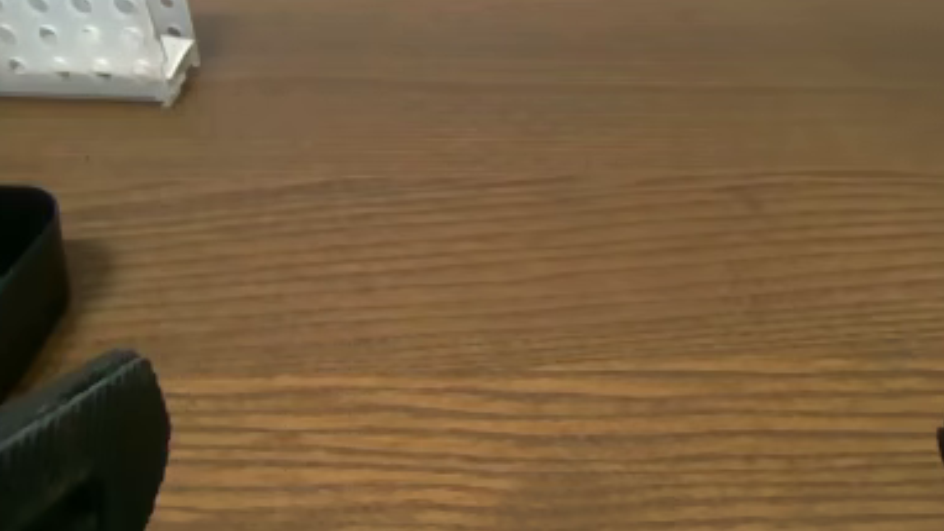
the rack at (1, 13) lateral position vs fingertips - 308 mm left
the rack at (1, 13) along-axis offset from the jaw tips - 300 mm
